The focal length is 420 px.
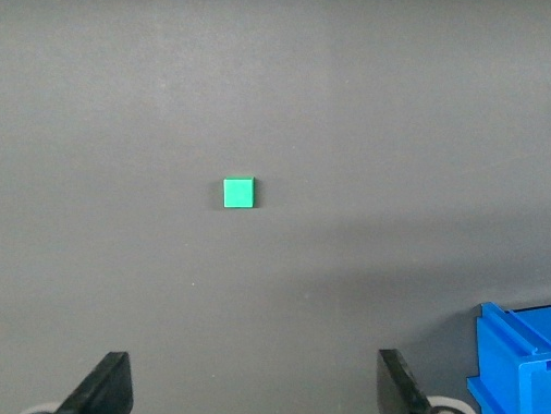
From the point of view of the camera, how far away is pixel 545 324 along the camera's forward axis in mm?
533

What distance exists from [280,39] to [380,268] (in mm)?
327

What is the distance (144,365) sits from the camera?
61.5cm

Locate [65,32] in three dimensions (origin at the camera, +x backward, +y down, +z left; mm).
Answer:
(-526, -215, 258)

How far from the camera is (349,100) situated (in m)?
0.537

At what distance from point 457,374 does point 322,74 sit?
1.540ft

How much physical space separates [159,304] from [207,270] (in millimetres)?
86

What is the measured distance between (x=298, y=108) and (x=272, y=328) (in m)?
0.307

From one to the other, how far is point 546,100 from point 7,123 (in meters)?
0.692

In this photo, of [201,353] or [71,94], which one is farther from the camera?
[201,353]

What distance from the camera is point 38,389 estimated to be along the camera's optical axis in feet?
2.052

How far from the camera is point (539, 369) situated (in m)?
0.442

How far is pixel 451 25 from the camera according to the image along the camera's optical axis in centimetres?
51.7

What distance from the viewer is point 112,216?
1.874 feet

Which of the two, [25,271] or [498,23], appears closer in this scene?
[498,23]

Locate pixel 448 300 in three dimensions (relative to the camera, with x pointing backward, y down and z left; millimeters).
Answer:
(-587, 132, -244)

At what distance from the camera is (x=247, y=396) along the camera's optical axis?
0.622 m

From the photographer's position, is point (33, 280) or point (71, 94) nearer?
point (71, 94)

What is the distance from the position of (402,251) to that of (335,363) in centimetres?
19.2

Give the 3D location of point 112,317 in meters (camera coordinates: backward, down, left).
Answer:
(-0.600, 0.158, 0.233)

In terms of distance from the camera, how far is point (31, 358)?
0.616 metres
